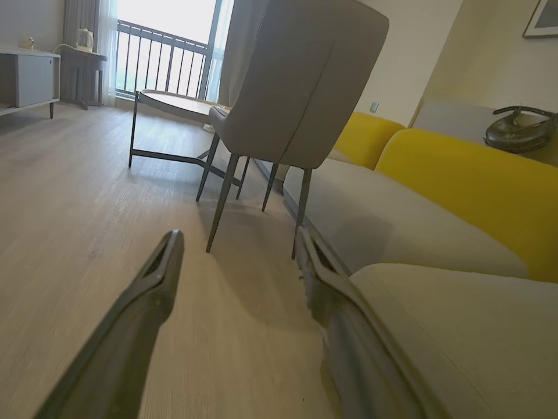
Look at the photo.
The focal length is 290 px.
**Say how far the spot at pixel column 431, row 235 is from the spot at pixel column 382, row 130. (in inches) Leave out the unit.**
52.6

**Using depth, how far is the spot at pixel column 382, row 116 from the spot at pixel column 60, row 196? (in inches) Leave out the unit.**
101.3

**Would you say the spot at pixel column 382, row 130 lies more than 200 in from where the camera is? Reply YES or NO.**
NO

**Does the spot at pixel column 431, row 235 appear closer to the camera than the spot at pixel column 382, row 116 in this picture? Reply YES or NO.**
YES

